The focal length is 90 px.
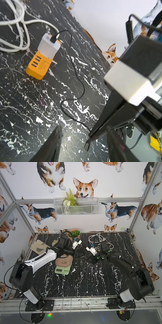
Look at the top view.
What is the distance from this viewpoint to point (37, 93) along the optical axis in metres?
0.268

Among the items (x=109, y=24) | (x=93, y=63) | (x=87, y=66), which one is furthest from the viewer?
(x=109, y=24)

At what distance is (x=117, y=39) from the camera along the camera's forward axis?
0.558m

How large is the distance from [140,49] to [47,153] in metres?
0.094

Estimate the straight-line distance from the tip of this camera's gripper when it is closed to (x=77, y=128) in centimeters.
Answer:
23.2

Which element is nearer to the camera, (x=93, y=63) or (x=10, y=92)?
(x=10, y=92)

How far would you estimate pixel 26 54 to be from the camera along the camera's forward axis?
0.286m

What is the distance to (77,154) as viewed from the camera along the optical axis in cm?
27.9

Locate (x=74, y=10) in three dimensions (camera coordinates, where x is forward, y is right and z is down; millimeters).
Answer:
(564, -37, -415)

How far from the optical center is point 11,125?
0.211 m

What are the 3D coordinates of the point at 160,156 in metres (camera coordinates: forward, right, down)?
(0.621, 0.561, 0.496)

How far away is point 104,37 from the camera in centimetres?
58.1

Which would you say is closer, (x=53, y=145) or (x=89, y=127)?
(x=53, y=145)

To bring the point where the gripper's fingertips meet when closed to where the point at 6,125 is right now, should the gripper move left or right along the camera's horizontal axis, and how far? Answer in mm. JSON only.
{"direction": "left", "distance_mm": 166}

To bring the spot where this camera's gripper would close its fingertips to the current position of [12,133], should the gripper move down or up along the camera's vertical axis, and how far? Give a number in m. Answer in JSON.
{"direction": "down", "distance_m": 0.058}

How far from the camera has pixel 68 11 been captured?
0.517 meters

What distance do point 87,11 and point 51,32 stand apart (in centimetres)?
30.6

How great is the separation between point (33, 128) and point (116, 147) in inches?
8.86

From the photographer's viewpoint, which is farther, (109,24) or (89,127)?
(109,24)

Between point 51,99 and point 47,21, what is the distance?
31.2 cm

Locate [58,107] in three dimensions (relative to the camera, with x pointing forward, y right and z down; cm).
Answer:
(29.1, -7.0, 7.9)

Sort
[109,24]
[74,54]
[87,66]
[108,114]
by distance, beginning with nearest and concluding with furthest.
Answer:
[108,114] < [74,54] < [87,66] < [109,24]

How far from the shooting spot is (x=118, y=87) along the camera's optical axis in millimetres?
69

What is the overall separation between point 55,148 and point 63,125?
222 mm

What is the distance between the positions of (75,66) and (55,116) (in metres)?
0.212

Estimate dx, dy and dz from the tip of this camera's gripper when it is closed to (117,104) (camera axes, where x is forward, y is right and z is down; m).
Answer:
(0.034, 0.049, -0.017)

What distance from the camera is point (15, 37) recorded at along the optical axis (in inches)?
11.14
